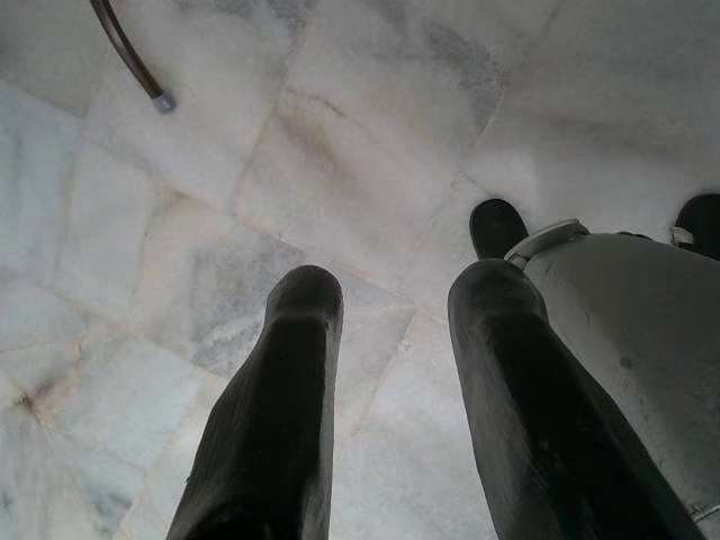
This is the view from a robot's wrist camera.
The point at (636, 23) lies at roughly 50 cm from the camera.
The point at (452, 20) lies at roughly 53 cm from the camera.
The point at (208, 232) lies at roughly 63 cm from the camera.
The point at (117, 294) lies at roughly 67 cm from the camera.
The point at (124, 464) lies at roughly 72 cm from the camera.
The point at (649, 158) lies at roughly 52 cm from the camera.
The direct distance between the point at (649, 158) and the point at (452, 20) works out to 28 cm.
